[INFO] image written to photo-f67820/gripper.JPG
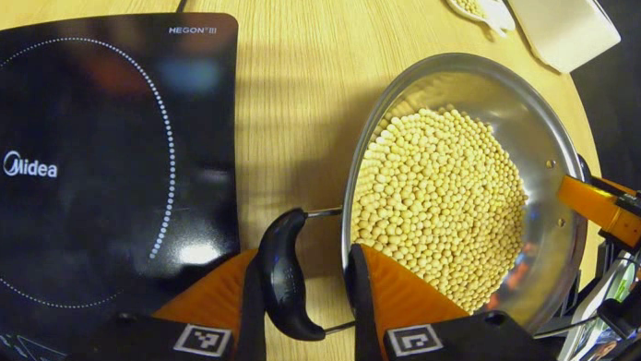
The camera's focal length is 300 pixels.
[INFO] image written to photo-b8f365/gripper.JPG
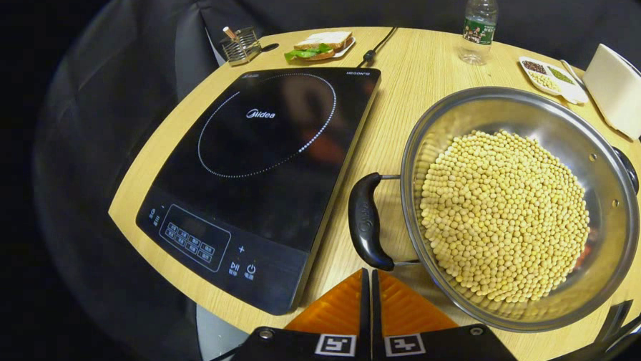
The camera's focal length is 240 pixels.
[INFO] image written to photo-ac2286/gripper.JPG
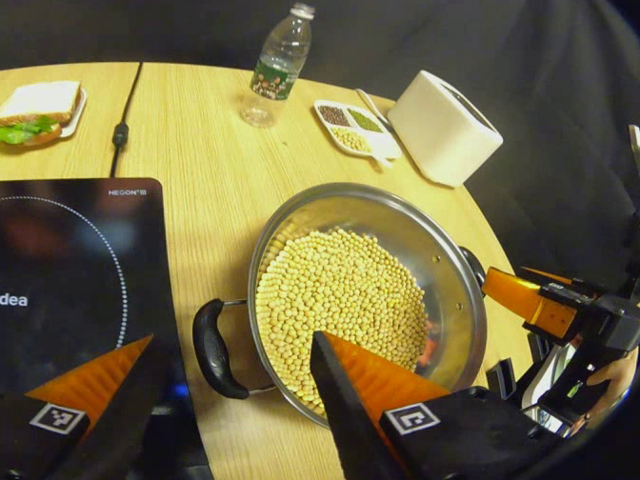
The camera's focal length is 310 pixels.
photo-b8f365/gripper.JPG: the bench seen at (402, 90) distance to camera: 32.1 cm
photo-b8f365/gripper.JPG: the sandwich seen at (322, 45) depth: 38.7 cm
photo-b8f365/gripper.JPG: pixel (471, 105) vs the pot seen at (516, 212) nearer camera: The pot seen at (516, 212)
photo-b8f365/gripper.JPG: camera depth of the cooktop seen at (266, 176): 22.3 cm
